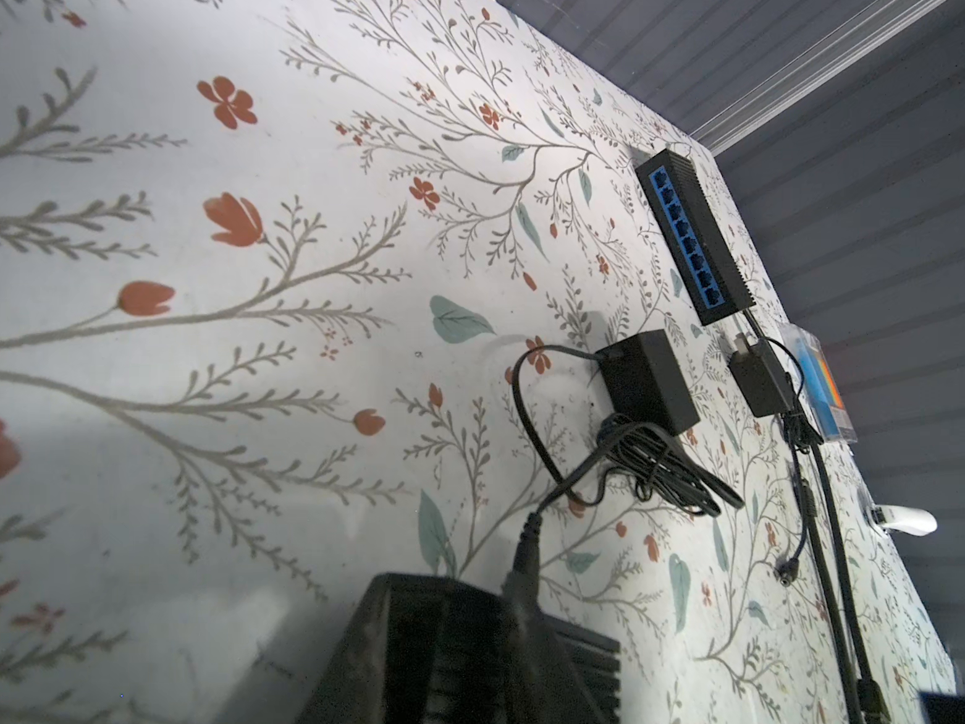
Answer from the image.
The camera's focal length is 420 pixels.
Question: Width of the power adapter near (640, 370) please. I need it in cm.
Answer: Looks like 3.8 cm.

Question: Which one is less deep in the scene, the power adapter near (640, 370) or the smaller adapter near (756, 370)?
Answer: That's the power adapter.

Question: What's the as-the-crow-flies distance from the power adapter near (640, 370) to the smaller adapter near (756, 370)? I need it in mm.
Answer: Straight line: 215 mm.

